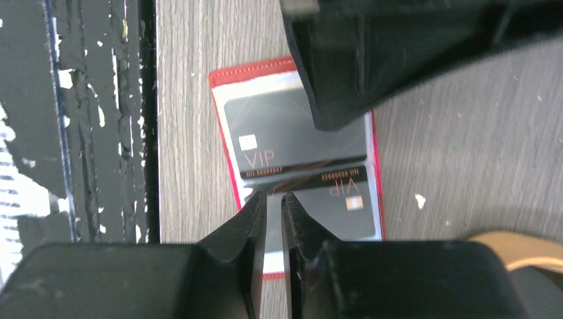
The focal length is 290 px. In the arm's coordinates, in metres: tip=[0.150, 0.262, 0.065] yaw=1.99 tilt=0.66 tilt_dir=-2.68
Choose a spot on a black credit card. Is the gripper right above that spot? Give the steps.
Black credit card: pixel (280, 145)
Going straight down, the gripper lands at: (275, 175)
Error right in the image ~ 0.004 m
Error up in the image ~ 0.020 m
Image right, in the arm's axes = (cos(yaw), sin(yaw)) = (cos(1.99), sin(1.99)) = (-0.407, 0.913)
Image up, in the arm's axes = (-sin(yaw), cos(yaw)) = (-0.913, -0.407)
Move = error right * image right + error up * image up = 0.004 * (-0.407, 0.913) + 0.020 * (-0.913, -0.407) = (-0.020, -0.004) m
Target = tip + move = (0.150, 0.262) + (-0.020, -0.004) = (0.130, 0.258) m
Distance to move = sqrt((-0.020)**2 + (-0.004)**2) = 0.02040 m
Lined up (within 0.02 m)? 0.02040 >= 0.02, so no
